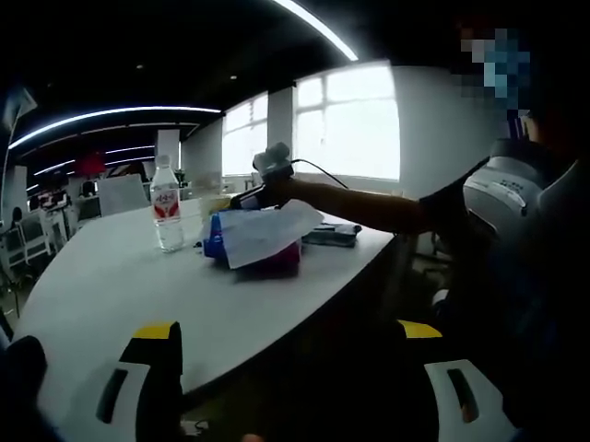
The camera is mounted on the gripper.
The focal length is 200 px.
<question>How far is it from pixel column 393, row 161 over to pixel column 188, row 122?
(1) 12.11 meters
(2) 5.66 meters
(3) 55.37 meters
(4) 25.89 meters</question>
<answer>(2)</answer>
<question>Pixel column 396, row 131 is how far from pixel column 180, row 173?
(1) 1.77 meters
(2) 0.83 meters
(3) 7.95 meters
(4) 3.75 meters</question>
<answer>(4)</answer>
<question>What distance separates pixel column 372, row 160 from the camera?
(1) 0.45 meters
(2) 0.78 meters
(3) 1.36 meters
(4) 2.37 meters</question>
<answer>(4)</answer>
